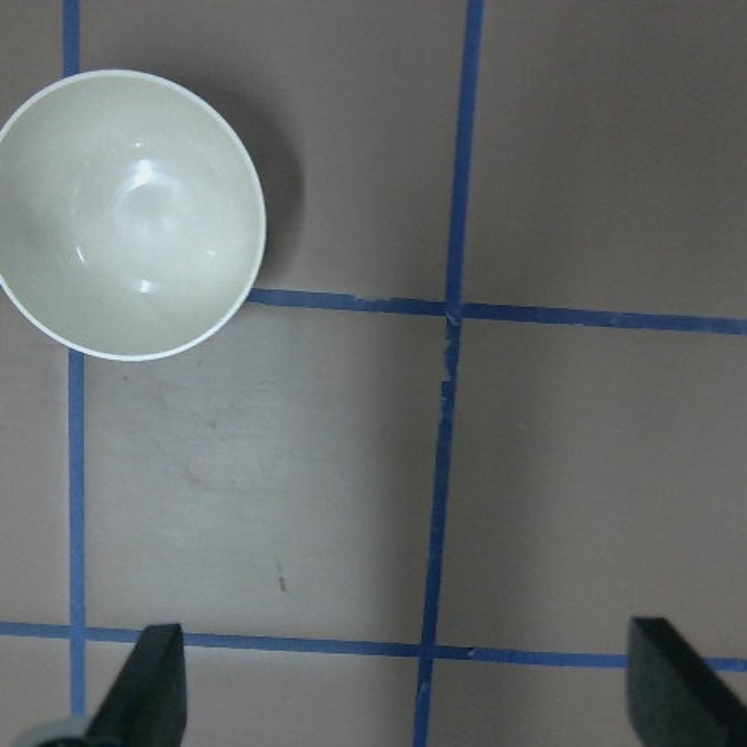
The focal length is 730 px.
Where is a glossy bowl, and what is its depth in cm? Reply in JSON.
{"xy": [123, 213], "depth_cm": 44.4}
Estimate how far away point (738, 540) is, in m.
0.50
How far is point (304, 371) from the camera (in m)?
0.47
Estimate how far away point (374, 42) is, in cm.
42.1
